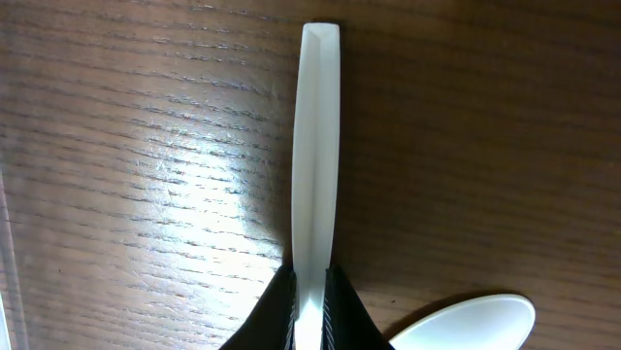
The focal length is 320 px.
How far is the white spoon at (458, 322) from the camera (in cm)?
9.6
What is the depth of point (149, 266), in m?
0.100
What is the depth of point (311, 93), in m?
0.076
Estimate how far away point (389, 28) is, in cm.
7.1
